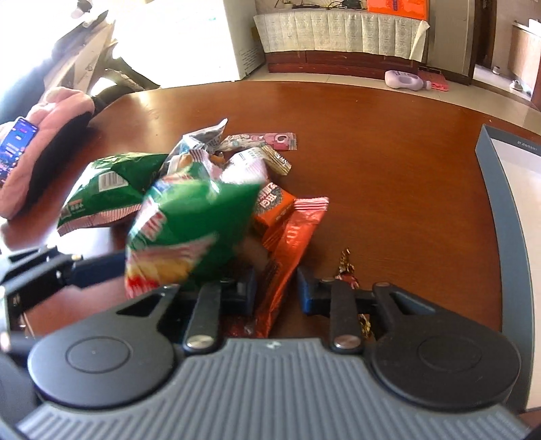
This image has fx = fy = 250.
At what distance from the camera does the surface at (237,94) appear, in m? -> about 0.447 m
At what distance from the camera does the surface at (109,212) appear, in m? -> about 0.213 m
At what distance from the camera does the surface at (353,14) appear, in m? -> about 1.228 m
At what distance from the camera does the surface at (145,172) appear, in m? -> about 0.248 m
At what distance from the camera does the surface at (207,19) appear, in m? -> about 1.388 m
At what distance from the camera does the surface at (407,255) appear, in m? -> about 0.190 m
